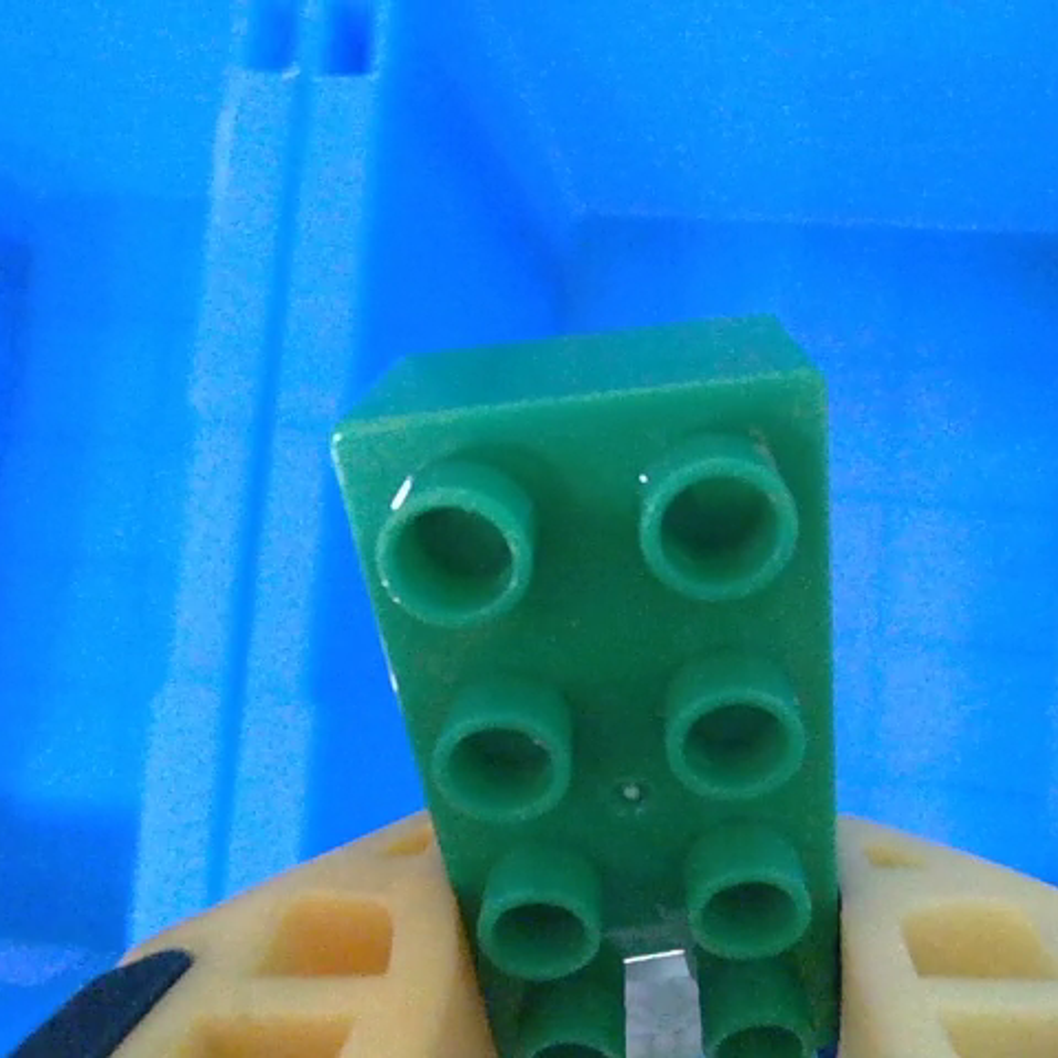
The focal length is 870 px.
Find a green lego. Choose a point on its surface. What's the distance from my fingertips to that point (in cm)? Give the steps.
Where the fingertips would meet: at (656, 858), depth ≈ 9.3 cm
Green lego: at (591, 516), depth ≈ 5.8 cm
Ahead = object depth − fingertip depth = 5.8 − 9.3 = -3.5 cm
Right of the fingertips ≈ -0.5 cm
Down from the fingertips ≈ -3.6 cm
Total distance = √(ahead² + right² + down²) = √((-3.5)² + (-0.5)² + (-3.6)²) = 5.0 cm
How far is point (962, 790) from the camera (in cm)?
20.5
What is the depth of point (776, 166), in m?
0.201
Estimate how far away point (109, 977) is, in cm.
6.1
